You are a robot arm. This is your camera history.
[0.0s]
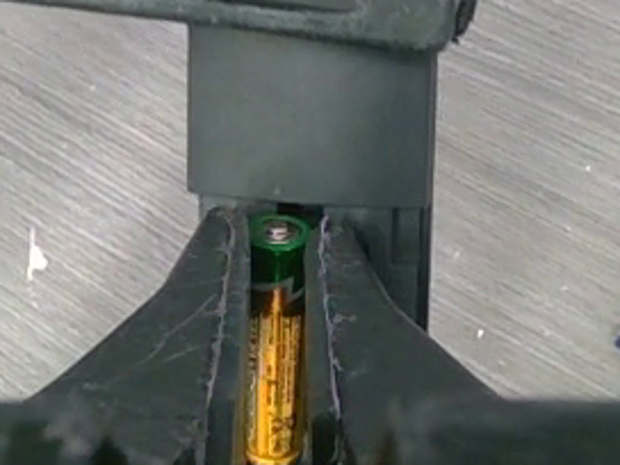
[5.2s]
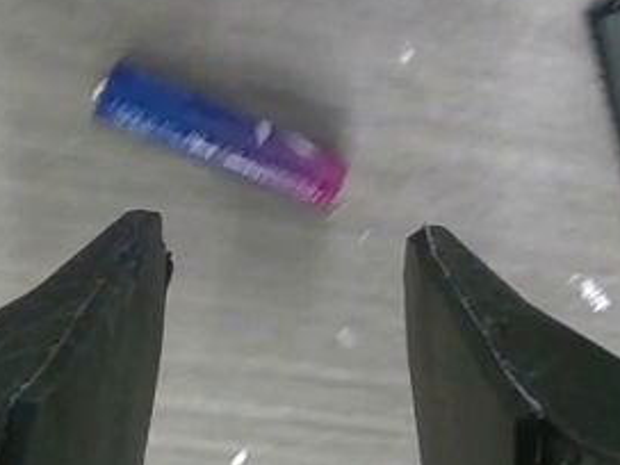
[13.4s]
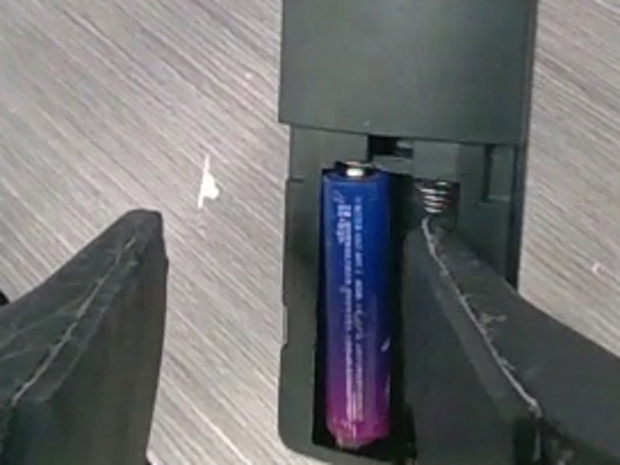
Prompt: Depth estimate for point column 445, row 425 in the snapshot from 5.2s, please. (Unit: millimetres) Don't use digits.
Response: one hundred three millimetres

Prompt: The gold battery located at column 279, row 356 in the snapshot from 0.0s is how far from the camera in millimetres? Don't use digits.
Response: one hundred forty-six millimetres

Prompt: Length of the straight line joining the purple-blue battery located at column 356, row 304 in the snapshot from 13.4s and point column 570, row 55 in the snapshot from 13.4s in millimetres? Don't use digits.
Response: two hundred sixty-nine millimetres

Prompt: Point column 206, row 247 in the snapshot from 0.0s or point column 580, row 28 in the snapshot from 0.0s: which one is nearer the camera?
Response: point column 206, row 247 in the snapshot from 0.0s

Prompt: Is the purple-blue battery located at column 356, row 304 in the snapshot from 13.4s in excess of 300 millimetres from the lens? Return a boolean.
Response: false

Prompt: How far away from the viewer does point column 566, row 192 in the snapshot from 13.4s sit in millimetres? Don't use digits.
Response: three hundred eighty millimetres

